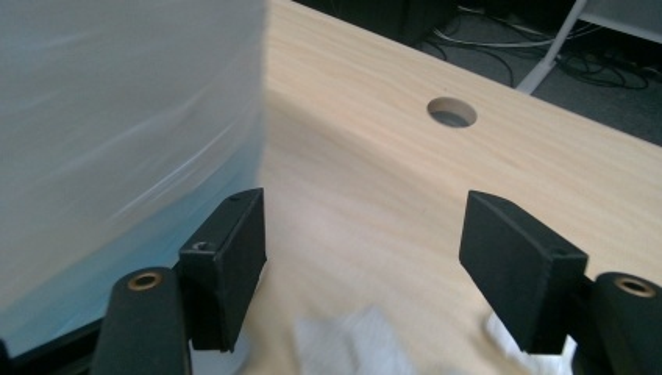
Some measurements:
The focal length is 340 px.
- the spot at (x=594, y=166) distance to camera (inches): 11.8
- the spot at (x=587, y=228) depth value (inches): 10.0
- the spot at (x=614, y=88) distance from lens (inches): 64.2
- lens-to-spot at (x=461, y=192) distance (inches): 10.8
